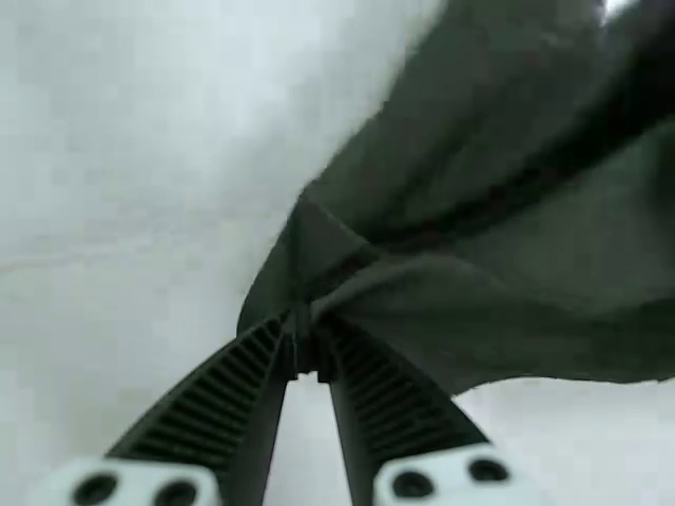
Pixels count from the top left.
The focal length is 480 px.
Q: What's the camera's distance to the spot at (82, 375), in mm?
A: 203 mm
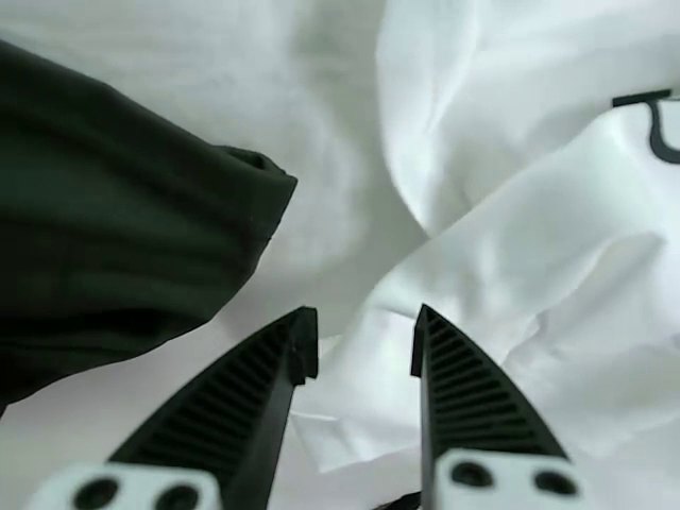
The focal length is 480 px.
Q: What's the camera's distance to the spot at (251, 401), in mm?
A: 94 mm
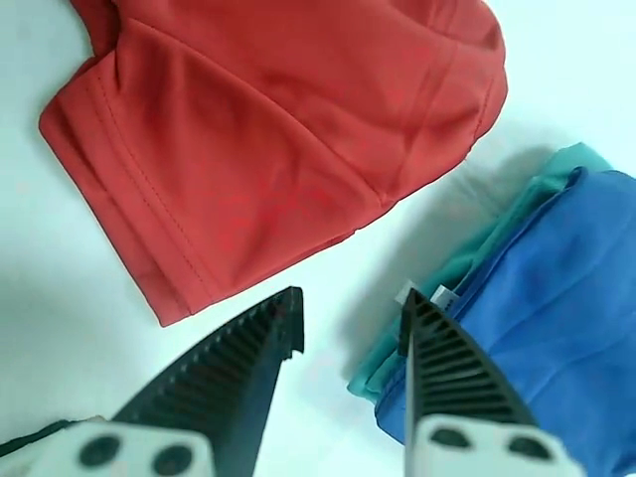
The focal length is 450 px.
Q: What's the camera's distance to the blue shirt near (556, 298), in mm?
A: 196 mm
